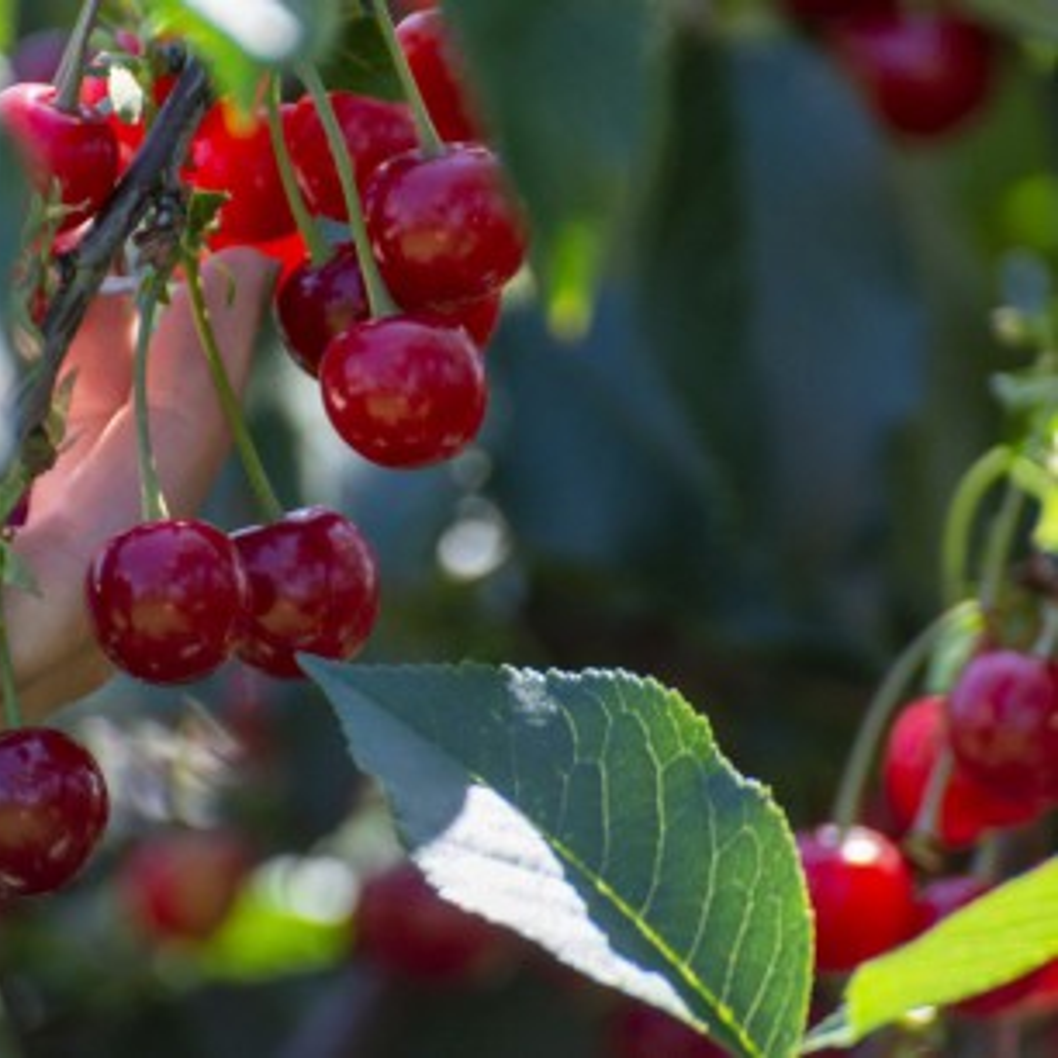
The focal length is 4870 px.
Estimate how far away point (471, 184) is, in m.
0.59
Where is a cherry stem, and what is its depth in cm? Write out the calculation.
Position in the image: (229, 399)
Endpoints: (184, 257), (271, 520)
Apparent size = sqrt((271 - 184)^2 + (520 - 257)^2) = 277 px
True size ≈ 3.5 cm
Distance from the camera = focal length * true size / apparent size = 4870 * 3.5 / 277 = 61.5 cm
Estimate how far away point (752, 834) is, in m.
0.57
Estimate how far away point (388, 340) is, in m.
0.60
